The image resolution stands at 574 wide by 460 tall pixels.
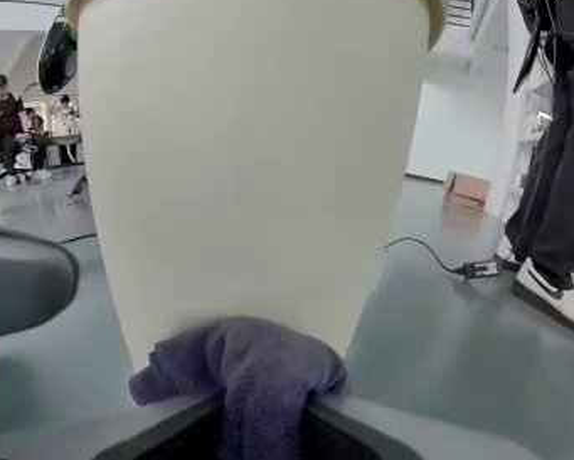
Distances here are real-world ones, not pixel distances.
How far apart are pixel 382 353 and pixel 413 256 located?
20.94 inches

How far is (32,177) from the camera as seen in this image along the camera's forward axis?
2085 millimetres

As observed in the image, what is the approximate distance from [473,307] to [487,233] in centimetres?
111.6

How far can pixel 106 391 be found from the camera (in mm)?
234

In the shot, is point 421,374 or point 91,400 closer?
point 91,400

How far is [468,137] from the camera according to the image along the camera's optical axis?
4.567m

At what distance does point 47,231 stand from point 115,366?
0.808 meters

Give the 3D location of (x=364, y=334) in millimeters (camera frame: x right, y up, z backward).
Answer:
(142, -183, -424)

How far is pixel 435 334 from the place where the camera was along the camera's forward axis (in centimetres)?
43.8

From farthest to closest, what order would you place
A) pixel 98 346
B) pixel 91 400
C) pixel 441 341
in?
pixel 441 341 → pixel 98 346 → pixel 91 400

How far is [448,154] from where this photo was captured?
4855mm

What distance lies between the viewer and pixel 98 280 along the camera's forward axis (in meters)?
0.468

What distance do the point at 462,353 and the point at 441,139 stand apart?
5.713 metres

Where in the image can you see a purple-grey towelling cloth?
(246, 406)

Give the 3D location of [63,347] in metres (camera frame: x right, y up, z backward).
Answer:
(-0.344, -0.174, -0.276)

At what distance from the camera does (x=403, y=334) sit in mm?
432

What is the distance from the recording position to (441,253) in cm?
89.5

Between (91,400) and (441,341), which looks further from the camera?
(441,341)
